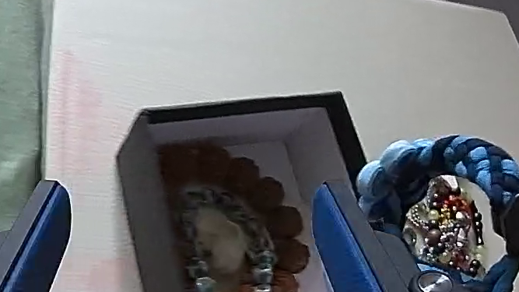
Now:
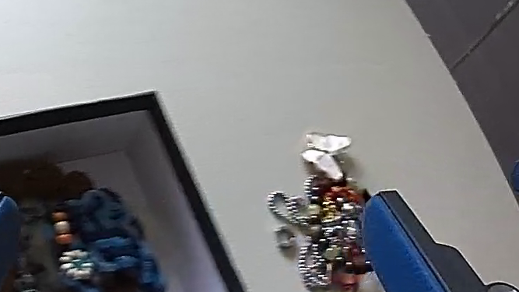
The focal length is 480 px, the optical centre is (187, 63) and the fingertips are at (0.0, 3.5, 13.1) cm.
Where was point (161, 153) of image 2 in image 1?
[336, 148]
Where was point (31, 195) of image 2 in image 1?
[201, 179]
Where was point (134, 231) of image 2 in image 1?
[300, 223]
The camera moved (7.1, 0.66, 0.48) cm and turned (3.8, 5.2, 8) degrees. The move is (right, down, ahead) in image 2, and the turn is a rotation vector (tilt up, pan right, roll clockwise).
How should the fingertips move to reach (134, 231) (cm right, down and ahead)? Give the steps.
Same point in image 1: (300, 223)
Lens distortion: too large to triangulate
Depth by eye ≈ 21.3 cm
Right of the camera ≈ -2.5 cm
Down from the camera ≈ 7.8 cm
From the fingertips = (right, down, depth) − fingertips = (-2.5, 7.8, 21.3) − (0.0, 3.5, 13.1) = (-2.5, 4.3, 8.2) cm
Would the fingertips close on that exact spot? no
